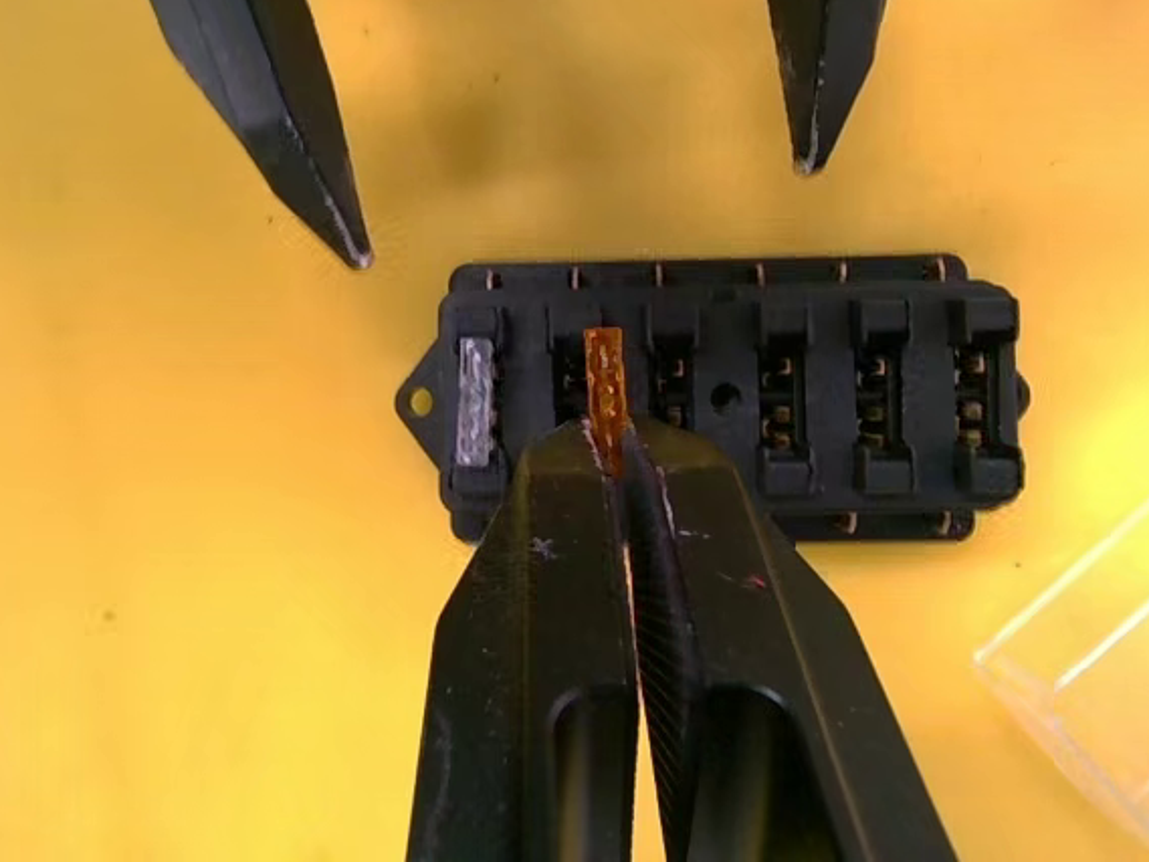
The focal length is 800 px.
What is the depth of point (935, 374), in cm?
12.6
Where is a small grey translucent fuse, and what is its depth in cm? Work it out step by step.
Location: (477, 348)
Opposite edges: (473, 467), (478, 338)
Span in pixels = √((478 - 473)² + (467 - 338)²) = 129 px
Real span ≈ 2.1 cm
Depth = focal length · real span / span in pixels = 800 · 2.1 / 129 = 13.0 cm
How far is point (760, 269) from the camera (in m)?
0.142
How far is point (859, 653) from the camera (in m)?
0.062
